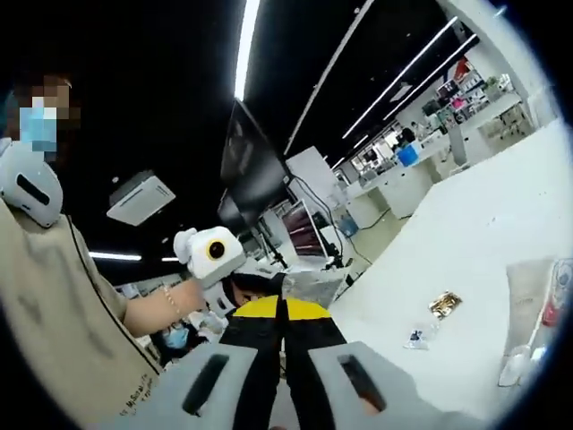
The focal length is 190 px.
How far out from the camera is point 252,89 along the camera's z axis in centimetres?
201.3

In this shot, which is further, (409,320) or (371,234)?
(371,234)

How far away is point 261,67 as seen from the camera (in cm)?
173.0

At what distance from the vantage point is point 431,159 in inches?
81.79

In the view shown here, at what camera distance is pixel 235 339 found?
0.201 feet

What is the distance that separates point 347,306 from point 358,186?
133.77 inches

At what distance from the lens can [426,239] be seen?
20.41 inches

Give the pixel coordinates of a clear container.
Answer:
(561,279)

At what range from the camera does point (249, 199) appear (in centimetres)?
85.3

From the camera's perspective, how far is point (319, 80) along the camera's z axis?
7.882ft

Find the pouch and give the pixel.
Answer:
(313,286)

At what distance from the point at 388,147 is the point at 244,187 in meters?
5.28

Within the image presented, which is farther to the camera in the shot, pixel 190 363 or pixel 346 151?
pixel 346 151

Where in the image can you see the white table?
(483, 233)

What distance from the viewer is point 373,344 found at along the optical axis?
0.30 m

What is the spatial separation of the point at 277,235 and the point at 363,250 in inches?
84.62

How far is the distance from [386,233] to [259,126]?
281.6cm

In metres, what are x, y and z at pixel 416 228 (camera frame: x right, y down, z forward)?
(0.549, 0.058, 0.643)

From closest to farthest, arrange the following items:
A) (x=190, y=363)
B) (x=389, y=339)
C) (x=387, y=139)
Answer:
(x=190, y=363) → (x=389, y=339) → (x=387, y=139)

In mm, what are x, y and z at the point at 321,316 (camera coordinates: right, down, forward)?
(19, 51, 84)
